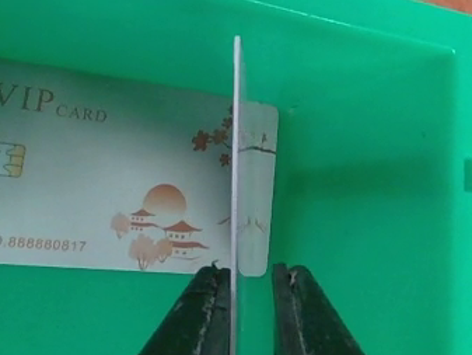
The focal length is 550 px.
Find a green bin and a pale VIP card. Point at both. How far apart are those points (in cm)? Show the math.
Green bin: pixel (367, 86), depth ≈ 13.7 cm
Pale VIP card: pixel (87, 177), depth ≈ 15.2 cm
Offset in the image plane ≈ 7.9 cm
Depth offset = 15.2 - 13.7 = 1.5 cm
Straight-line distance = sqrt(offset in the image plane^2 + depth offset^2) = sqrt(7.9^2 + 1.5^2) = 8.0 cm
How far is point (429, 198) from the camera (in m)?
0.12
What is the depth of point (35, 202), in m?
0.15
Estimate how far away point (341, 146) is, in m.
0.15
